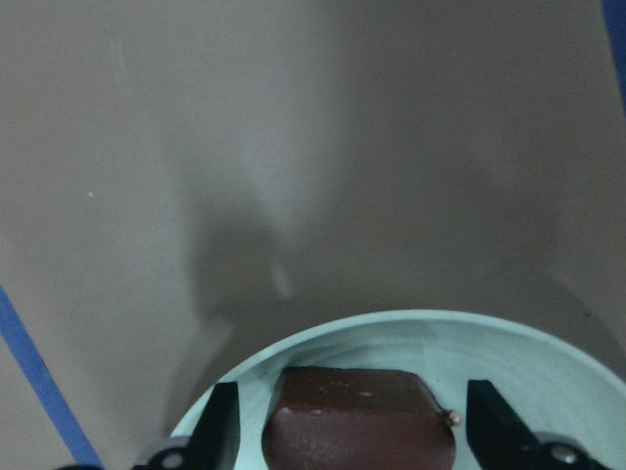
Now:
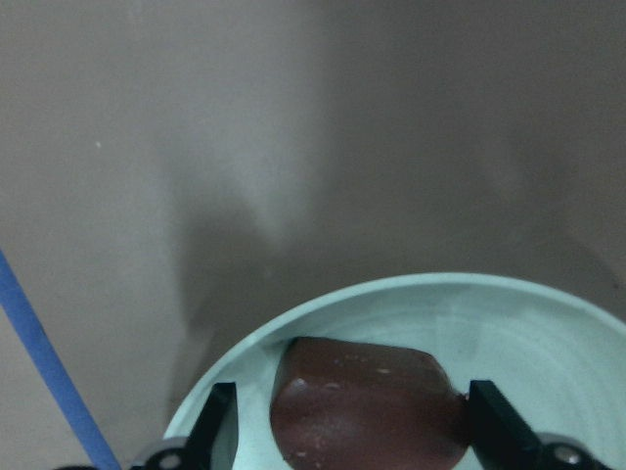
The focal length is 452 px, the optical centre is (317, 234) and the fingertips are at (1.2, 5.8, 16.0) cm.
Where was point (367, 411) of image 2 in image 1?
[349, 435]
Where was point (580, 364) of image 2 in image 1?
[556, 393]
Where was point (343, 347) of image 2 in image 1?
[329, 374]
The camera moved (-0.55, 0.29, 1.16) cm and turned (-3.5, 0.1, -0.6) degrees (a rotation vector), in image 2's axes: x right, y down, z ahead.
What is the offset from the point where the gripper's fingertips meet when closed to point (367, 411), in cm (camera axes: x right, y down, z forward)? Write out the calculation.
In image 1: (349, 435)
Lens distortion: small
With the camera's turn undone = (349, 435) rotated by (3.5, -0.1, 0.6) degrees = (346, 403)
Parallax in x = 346 - 367 = -21 px
Pixels from centre = 346 - 317 = 29 px
Depth = (focal length · move right - pixels from centre · move ahead) / parallax = (452 · (-0.55) - 29 · 1.16) / (-21) = (-248.6 - 33.64) / (-21) = -282.24 / (-21) = 13.4 cm
Right of the camera = (x - centre x) · depth / focal length = (367 - 317) · 13.4 / 452 = 1.5 cm
Down from the camera = (y - centre y) · depth / focal length = (411 - 234) · 13.4 / 452 = 5.2 cm
From the fingertips = (right, down, depth) - fingertips = (1.5, 5.2, 13.4) - (1.2, 5.8, 16.0) = (0.3, -0.6, -2.6) cm
Is that point where the fingertips would close? yes
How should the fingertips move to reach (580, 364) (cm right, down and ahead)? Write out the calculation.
In image 1: (556, 393)
Lens distortion: small
With the camera's turn undone = (556, 393) rotated by (3.5, -0.1, 0.6) degrees = (549, 365)
Parallax in x = 549 - 580 = -31 px
Pixels from centre = 549 - 317 = 232 px
Depth = (focal length · move right - pixels from centre · move ahead) / parallax = (452 · (-0.55) - 232 · 1.16) / (-31) = (-248.6 - 269.12) / (-31) = -517.72 / (-31) = 16.7 cm
Right of the camera = (x - centre x) · depth / focal length = (580 - 317) · 16.7 / 452 = 9.7 cm
Down from the camera = (y - centre y) · depth / focal length = (364 - 234) · 16.7 / 452 = 4.8 cm
From the fingertips = (right, down, depth) - fingertips = (9.7, 4.8, 16.7) - (1.2, 5.8, 16.0) = (8.5, -1.0, 0.7) cm
Is that point where the fingertips would close? no
